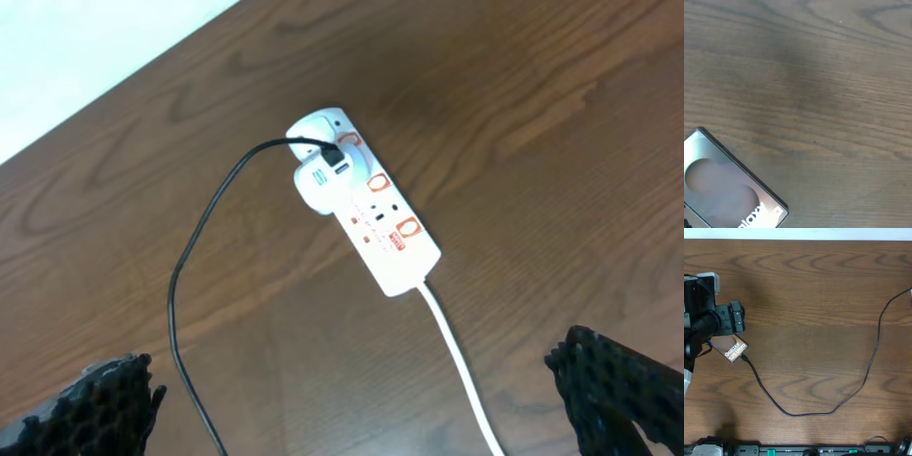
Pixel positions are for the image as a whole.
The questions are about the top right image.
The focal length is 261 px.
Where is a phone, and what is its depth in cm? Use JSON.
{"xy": [719, 194], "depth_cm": 32.8}
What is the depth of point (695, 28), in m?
0.381
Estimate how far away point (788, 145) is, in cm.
37.0
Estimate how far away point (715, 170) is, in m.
0.333
